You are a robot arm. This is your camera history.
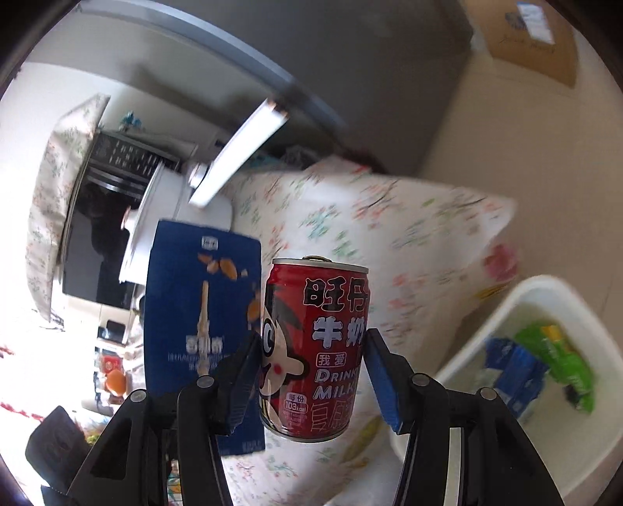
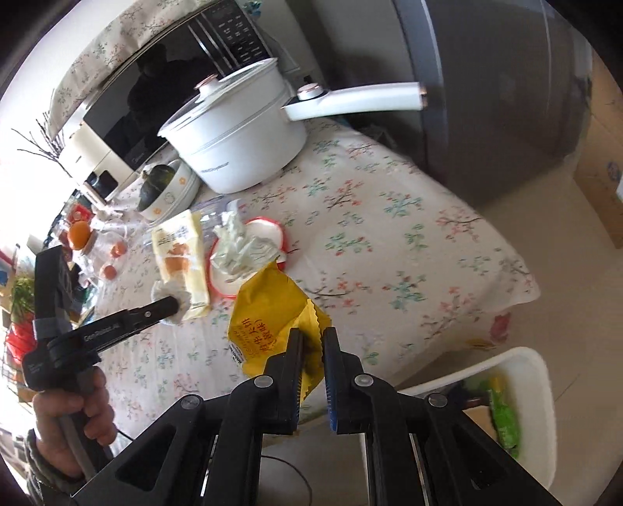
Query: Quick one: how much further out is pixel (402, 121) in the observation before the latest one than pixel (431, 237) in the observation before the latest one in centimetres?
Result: 22.3 cm
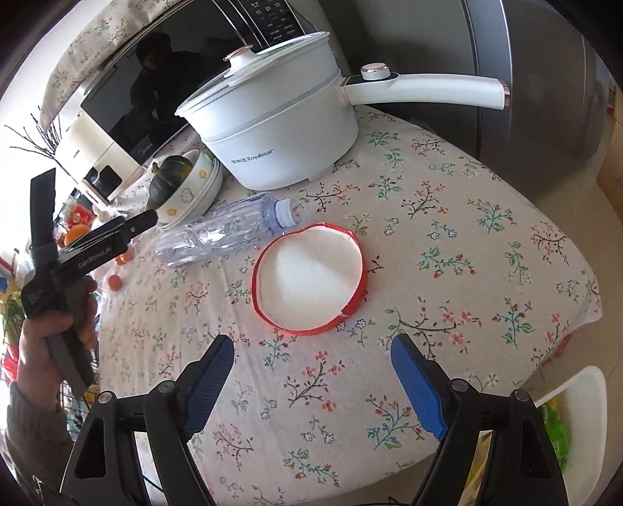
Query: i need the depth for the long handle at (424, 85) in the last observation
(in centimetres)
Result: 18.5 cm
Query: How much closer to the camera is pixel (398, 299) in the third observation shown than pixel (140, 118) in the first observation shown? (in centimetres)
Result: 31.7 cm
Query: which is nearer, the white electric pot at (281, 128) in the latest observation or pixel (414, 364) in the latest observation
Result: Pixel (414, 364) in the latest observation
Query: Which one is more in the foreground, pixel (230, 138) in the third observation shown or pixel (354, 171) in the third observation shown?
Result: Pixel (230, 138) in the third observation shown
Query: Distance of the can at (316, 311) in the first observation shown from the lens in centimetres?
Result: 9.1 cm
